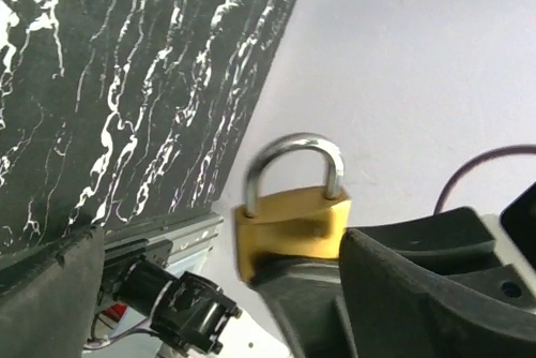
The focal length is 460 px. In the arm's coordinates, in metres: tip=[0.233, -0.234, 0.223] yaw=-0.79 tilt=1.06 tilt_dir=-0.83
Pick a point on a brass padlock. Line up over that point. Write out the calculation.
Brass padlock: pixel (292, 221)
Going straight down, the gripper lands at: (218, 237)
Offset right in the image ≈ 0.011 m
Offset up in the image ≈ 0.009 m
Image right, in the arm's axes = (cos(yaw), sin(yaw)) = (cos(-0.79), sin(-0.79)) = (0.704, -0.710)
Image up, in the arm's axes = (-sin(yaw), cos(yaw)) = (0.710, 0.704)
Move = offset right × image right + offset up × image up = 0.011 × (0.704, -0.710) + 0.009 × (0.710, 0.704) = (0.014, -0.001) m
Goal = tip + move = (0.233, -0.234) + (0.014, -0.001) = (0.247, -0.235) m
Distance to move = √(0.014² + (-0.001)²) = 0.014 m
Lined up before moving (within 0.02 m)? 0.014 < 0.02, so yes
